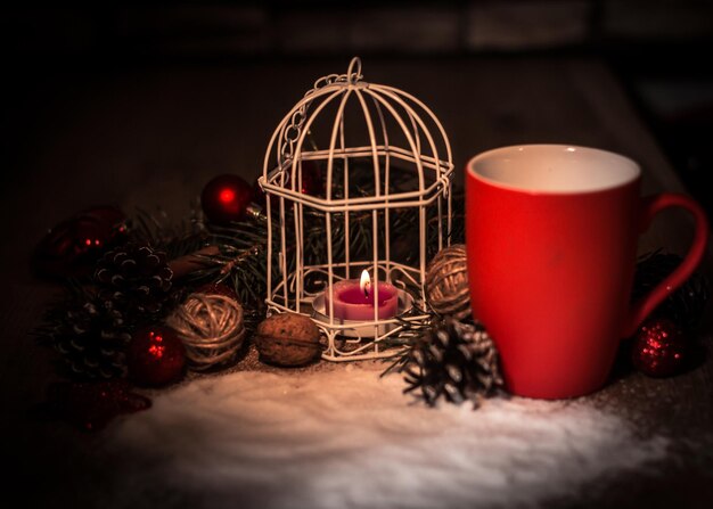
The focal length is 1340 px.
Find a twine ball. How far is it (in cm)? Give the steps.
Location: (209, 329)
Opposite edges: (202, 293), (214, 366)
Size in the image = √((214 − 202)² + (366 − 293)²) = 74 px
Real size ≈ 3.5 cm
Distance = focal length × real size / size in the image = 1340 × 3.5 / 74 = 63.4 cm
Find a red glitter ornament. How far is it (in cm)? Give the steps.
Location: (91, 402)
Opposite edges: (35, 409), (150, 400)
Size in the image = √((150 − 35)² + (409 − 400)²) = 115 px
Real size ≈ 5.2 cm
Distance = focal length × real size / size in the image = 1340 × 5.2 / 115 = 60.6 cm
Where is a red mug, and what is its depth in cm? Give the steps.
Location: (562, 261)
Opposite edges: (559, 397), (564, 145)
Size in the image = √((564 − 559)² + (397 − 145)²) = 252 px
Real size ≈ 11.1 cm
Distance = focal length × real size / size in the image = 1340 × 11.1 / 252 = 59.0 cm
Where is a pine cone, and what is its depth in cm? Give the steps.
Location: (453, 363)
Opposite edges: (406, 362), (498, 366)
Size in the image = √((498 − 406)² + (366 − 362)²) = 92 px
Real size ≈ 4.1 cm
Distance = focal length × real size / size in the image = 1340 × 4.1 / 92 = 59.7 cm
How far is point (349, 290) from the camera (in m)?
0.673
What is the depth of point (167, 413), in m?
0.601
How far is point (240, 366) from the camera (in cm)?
64.5
